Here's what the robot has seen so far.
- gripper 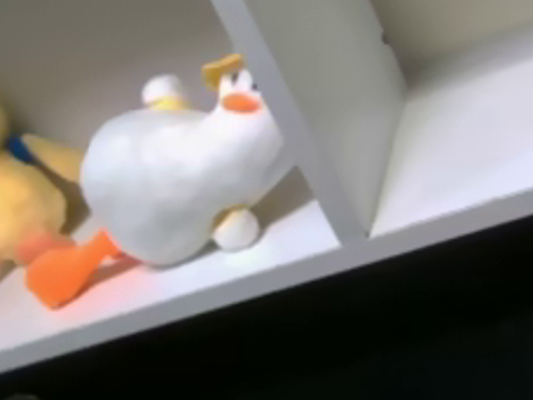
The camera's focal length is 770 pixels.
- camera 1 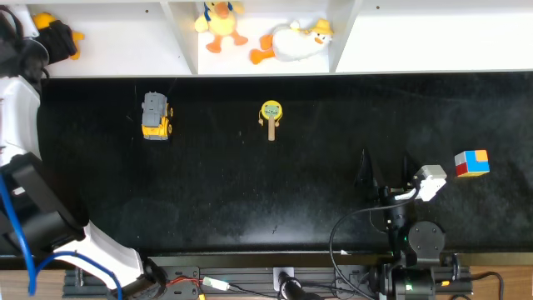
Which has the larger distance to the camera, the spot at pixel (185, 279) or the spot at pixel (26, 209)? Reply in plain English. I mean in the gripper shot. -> Probably the spot at pixel (26, 209).
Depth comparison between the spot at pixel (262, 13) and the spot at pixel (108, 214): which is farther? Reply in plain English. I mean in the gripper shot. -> The spot at pixel (108, 214), by depth.
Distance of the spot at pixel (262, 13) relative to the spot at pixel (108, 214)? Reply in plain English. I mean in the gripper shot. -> Approximately 14.0 cm.
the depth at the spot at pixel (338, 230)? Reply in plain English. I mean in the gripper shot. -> Somewhere near 33.3 cm.
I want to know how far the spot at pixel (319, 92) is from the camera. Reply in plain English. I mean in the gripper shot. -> 33.6 cm, roughly.
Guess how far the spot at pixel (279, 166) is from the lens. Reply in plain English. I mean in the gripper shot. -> It's roughly 36.4 cm from the lens.
